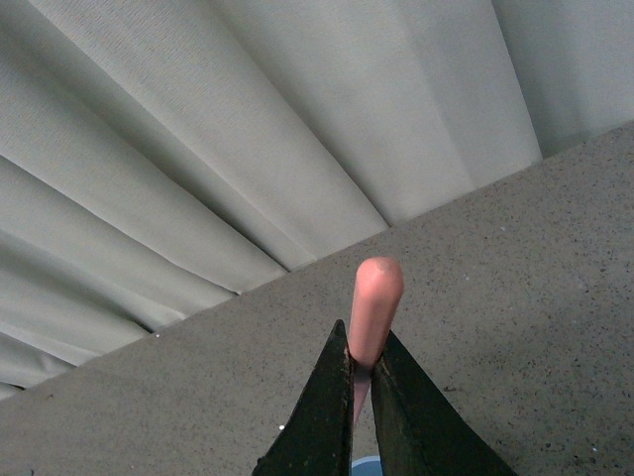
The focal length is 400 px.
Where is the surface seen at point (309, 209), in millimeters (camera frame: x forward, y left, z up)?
(404, 8, 34)

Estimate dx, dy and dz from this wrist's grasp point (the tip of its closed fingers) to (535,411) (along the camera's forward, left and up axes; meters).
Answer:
(0.170, -0.143, -0.094)

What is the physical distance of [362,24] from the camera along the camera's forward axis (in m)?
0.274

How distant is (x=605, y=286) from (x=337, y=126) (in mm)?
252

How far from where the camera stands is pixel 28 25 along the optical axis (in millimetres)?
293

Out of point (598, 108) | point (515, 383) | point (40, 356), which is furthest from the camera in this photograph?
point (40, 356)

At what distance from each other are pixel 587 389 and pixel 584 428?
2.5 cm

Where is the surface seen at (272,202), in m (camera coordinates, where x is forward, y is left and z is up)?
(0.389, 0.044, 0.039)

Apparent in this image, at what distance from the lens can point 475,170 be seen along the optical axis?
0.378 meters

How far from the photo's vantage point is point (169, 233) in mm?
407

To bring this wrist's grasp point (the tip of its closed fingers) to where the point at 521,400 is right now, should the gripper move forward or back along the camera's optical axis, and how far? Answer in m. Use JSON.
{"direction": "forward", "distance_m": 0.179}

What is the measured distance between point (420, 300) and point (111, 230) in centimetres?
33.1

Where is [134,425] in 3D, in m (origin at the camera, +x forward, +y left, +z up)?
(0.509, 0.238, -0.238)

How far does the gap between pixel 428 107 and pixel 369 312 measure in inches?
11.26

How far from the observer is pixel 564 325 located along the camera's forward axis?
289mm

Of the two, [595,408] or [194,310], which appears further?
[194,310]

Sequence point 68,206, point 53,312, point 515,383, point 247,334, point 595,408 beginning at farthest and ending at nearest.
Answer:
point 53,312, point 247,334, point 68,206, point 515,383, point 595,408

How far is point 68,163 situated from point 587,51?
437mm

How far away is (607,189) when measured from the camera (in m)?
0.323

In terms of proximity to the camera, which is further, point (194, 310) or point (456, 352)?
point (194, 310)

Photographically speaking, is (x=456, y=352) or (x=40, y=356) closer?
(x=456, y=352)

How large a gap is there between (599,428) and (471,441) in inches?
10.04

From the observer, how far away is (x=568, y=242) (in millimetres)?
319

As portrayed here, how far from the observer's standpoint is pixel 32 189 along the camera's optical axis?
373mm

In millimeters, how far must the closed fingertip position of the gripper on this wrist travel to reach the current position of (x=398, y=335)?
278

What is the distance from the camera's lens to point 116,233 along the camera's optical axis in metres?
0.427

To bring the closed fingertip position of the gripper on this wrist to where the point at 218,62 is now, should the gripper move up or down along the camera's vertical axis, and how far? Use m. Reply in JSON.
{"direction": "up", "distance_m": 0.152}
